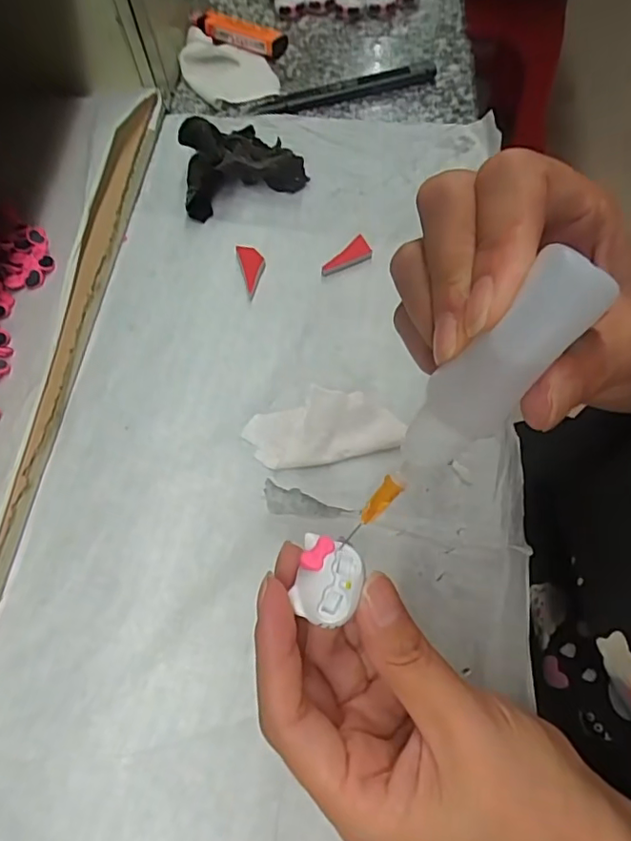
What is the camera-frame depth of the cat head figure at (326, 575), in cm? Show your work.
Edges: (338, 540), (314, 624)
Physical span across the line of sight ≈ 2.6 cm
Span in pixels = sqrt((338 - 314)^2 + (624 - 540)^2) = 87 px
Focal length ≈ 560 px
Depth = focal length * physical span / span in pixels = 560 * 2.6 / 87 = 16.7 cm
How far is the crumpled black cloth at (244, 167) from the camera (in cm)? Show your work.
Edges: (186, 178), (309, 178)
Physical span across the line of sight ≈ 8.0 cm
Span in pixels = 309 - 186 = 123 px
Depth = focal length * physical span / span in pixels = 560 * 8.0 / 123 = 36.4 cm
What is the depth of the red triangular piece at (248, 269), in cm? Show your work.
Edges: (237, 245), (252, 299)
Physical span across the line of sight ≈ 3.4 cm
Span in pixels = sqrt((252 - 237)^2 + (299 - 245)^2) = 56 px
Depth = focal length * physical span / span in pixels = 560 * 3.4 / 56 = 34.0 cm
